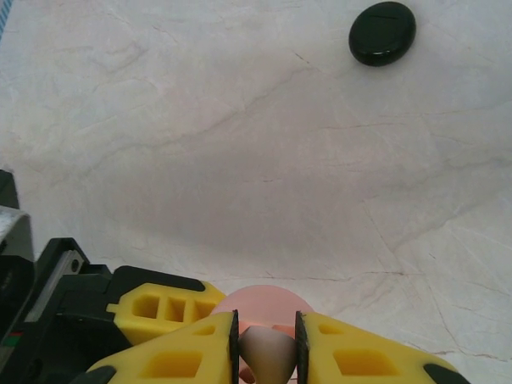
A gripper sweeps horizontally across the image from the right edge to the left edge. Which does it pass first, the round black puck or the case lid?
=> The round black puck.
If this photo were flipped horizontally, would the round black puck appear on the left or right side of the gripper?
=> Left.
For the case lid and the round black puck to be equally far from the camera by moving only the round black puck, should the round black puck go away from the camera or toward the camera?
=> Toward the camera.
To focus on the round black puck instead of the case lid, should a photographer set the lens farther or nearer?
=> Farther.
